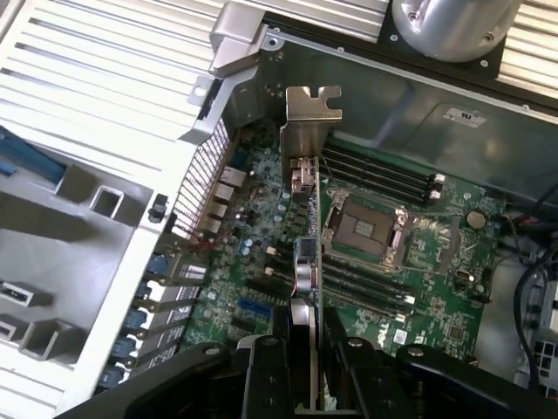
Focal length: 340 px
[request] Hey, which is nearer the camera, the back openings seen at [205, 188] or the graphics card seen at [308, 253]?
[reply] the graphics card
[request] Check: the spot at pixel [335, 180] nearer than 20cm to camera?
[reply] no
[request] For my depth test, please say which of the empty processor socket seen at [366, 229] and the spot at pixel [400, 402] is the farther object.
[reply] the empty processor socket seen at [366, 229]
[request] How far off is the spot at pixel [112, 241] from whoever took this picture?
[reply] 39.0cm
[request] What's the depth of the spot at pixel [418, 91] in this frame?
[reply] 26.0cm
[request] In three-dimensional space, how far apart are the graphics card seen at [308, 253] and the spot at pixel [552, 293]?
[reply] 25.6cm
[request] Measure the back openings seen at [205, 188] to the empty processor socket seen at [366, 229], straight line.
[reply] 17.4cm
